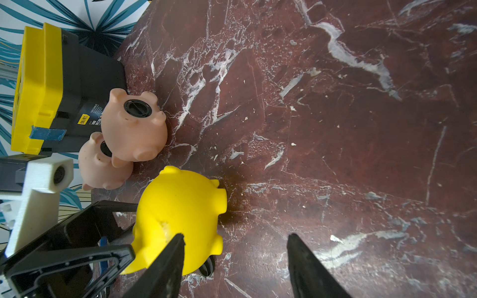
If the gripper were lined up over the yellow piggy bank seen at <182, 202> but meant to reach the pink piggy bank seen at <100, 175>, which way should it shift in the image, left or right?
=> left
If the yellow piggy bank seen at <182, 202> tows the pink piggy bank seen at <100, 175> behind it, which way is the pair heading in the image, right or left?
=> right
